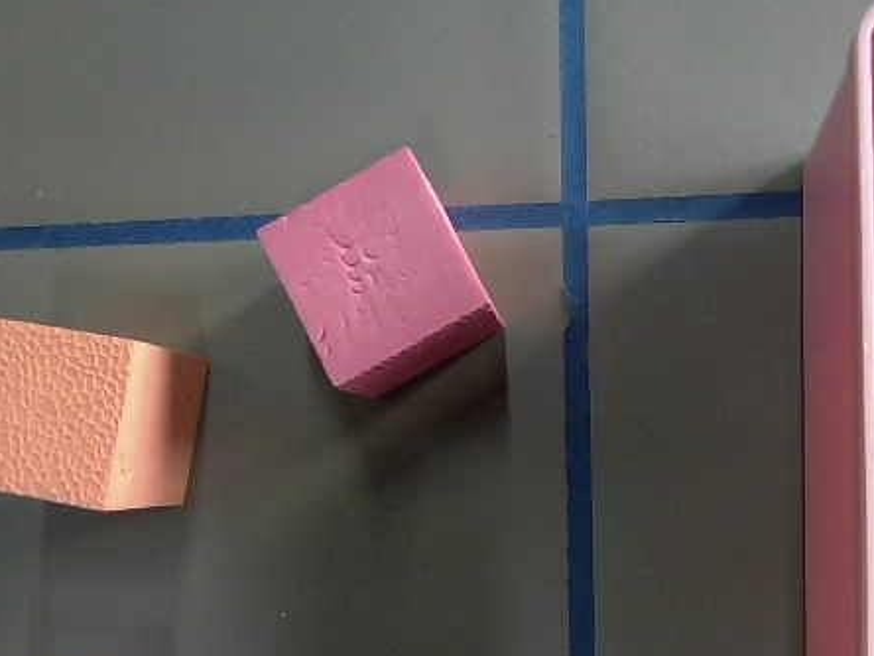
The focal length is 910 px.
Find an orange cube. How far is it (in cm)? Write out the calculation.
Pixel: (83, 420)
Edge pixels: (61, 501), (94, 333)
Apparent size = √((94 − 61)² + (501 − 333)²) = 171 px
Actual size ≈ 5.9 cm
Depth = focal length × actual size ÷ apparent size = 910 × 5.9 ÷ 171 = 31.4 cm
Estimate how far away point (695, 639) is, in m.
0.349
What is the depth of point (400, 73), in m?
0.369
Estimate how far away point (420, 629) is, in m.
0.360
